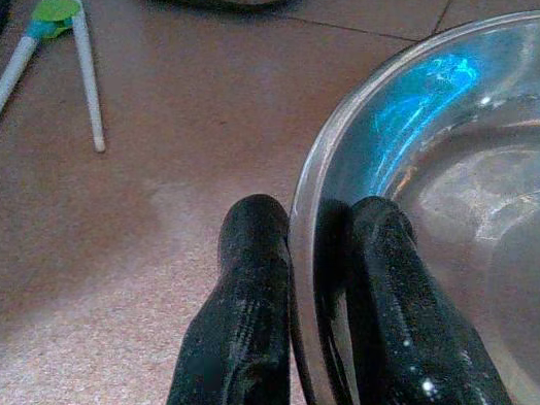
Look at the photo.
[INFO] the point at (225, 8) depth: 0.245 m
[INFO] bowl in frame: Yes
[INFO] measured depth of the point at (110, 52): 0.230 m
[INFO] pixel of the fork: Not in frame
